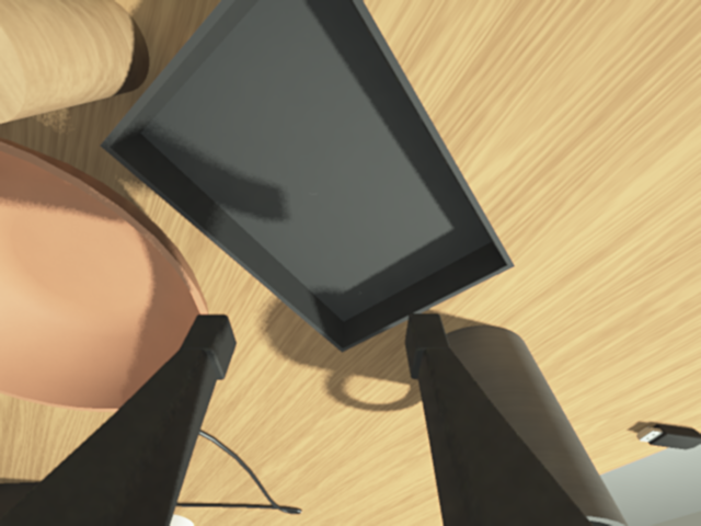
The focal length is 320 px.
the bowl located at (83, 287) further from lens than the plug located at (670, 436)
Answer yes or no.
no
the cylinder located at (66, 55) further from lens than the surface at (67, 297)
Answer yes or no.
no
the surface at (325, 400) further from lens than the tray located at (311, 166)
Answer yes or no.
yes
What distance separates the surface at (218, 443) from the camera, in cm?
25.8 cm
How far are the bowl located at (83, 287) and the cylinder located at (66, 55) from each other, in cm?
12.6 cm
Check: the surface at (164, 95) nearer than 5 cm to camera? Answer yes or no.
no
